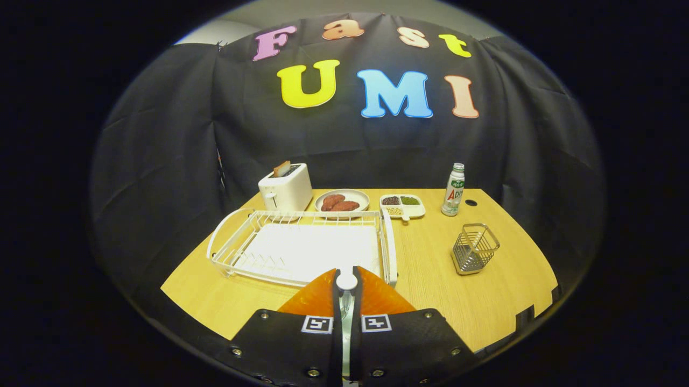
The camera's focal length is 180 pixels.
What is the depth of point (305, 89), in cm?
68.5
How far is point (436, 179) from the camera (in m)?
0.835
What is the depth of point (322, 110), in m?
0.735
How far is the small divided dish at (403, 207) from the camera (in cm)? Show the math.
Real size ≈ 15.2 cm
Edges: (380, 208), (424, 208)
Apparent size = 424 - 380 = 44 px
Distance from the camera = focal length × real size / apparent size = 180 × 15.2 / 44 = 62.2 cm
